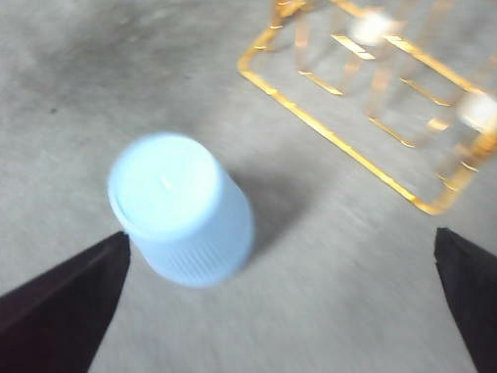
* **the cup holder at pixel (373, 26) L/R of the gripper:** Right
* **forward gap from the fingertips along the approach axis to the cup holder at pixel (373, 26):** 7in
